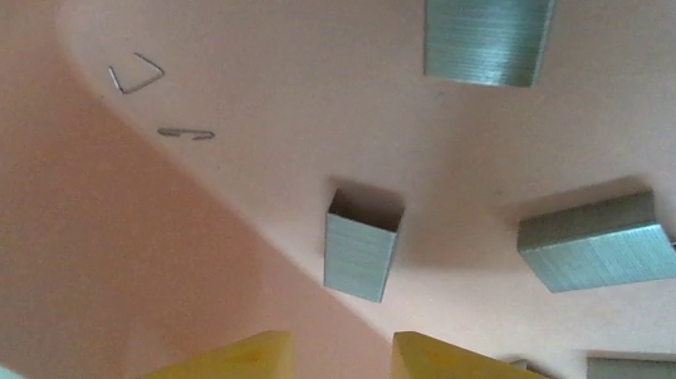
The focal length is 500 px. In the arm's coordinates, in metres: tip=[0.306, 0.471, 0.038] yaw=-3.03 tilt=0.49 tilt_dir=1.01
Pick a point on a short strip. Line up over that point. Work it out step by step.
Short strip: pixel (361, 246)
Where the gripper would land: (367, 283)
Offset right in the image: about -0.002 m
Offset up in the image: about 0.013 m
Image right, in the arm's axes = (cos(yaw), sin(yaw)) = (cos(-3.03), sin(-3.03)) = (-0.994, -0.111)
Image up, in the arm's axes = (-sin(yaw), cos(yaw)) = (0.111, -0.994)
Move = offset right * image right + offset up * image up = -0.002 * (-0.994, -0.111) + 0.013 * (0.111, -0.994) = (0.003, -0.013) m
Goal = tip + move = (0.306, 0.471) + (0.003, -0.013) = (0.309, 0.458) m
Distance to move = sqrt(0.003^2 + (-0.013)^2) = 0.013 m
Already lined up (within 0.02 m)? 0.013 < 0.02, so yes
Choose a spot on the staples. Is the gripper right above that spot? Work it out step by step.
Staples: pixel (495, 1)
Where the gripper would land: (367, 283)
Offset right in the image: about 0.012 m
Offset up in the image: about 0.065 m
Image right, in the arm's axes = (cos(yaw), sin(yaw)) = (cos(-3.03), sin(-3.03)) = (-0.994, -0.111)
Image up, in the arm's axes = (-sin(yaw), cos(yaw)) = (0.111, -0.994)
Move = offset right * image right + offset up * image up = 0.012 * (-0.994, -0.111) + 0.065 * (0.111, -0.994) = (-0.005, -0.066) m
Goal = tip + move = (0.306, 0.471) + (-0.005, -0.066) = (0.301, 0.405) m
Distance to move = sqrt((-0.005)^2 + (-0.066)^2) = 0.066 m
Lined up (within 0.02 m)? 0.066 >= 0.02, so no
